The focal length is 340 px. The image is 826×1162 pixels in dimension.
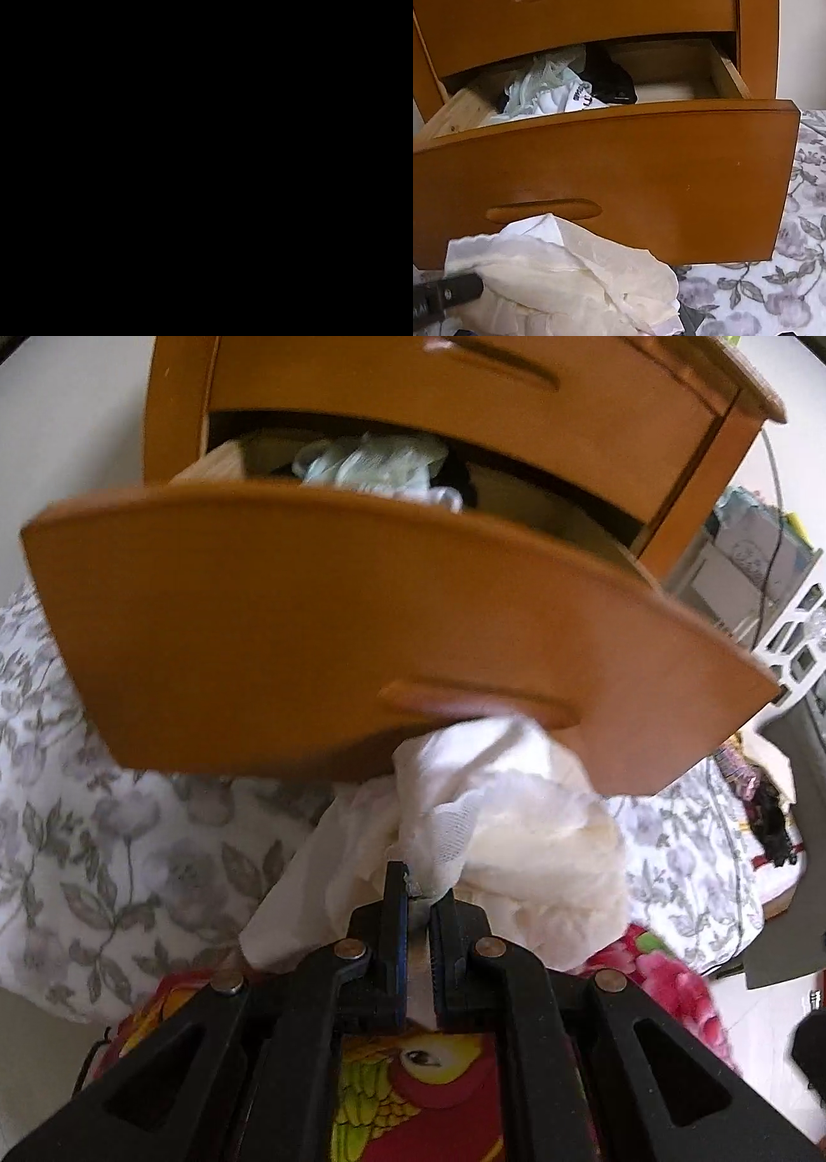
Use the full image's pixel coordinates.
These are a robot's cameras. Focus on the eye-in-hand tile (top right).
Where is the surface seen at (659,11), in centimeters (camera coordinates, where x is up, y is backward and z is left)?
(17.6, -35.1, -4.3)

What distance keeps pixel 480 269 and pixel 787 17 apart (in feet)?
2.492

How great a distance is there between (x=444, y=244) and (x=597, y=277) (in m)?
0.179

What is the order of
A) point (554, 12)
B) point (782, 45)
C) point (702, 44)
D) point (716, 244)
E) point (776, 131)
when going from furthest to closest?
point (782, 45) > point (702, 44) > point (554, 12) > point (716, 244) > point (776, 131)

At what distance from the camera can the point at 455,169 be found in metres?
0.246

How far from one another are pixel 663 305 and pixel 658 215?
0.069 m

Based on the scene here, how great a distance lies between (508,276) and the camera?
207mm

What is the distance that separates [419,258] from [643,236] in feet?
0.809

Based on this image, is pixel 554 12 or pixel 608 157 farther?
pixel 554 12

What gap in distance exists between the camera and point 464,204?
267 mm

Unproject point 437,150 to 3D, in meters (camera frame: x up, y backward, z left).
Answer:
(0.018, -0.237, 0.139)

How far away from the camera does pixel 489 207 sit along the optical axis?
0.877ft

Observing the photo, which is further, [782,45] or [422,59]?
[782,45]

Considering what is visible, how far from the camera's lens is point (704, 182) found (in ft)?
0.774

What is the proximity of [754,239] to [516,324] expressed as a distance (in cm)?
19.7

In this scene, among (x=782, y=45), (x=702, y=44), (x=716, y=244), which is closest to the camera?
(x=716, y=244)

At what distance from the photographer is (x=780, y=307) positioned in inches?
13.96

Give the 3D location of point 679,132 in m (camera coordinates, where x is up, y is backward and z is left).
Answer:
(0.023, -0.215, -0.038)

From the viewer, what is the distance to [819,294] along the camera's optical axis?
356mm

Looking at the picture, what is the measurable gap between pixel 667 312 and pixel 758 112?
15.7cm

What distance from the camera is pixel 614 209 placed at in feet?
0.845

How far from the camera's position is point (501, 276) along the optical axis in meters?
0.206

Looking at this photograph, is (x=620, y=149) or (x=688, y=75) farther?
(x=688, y=75)
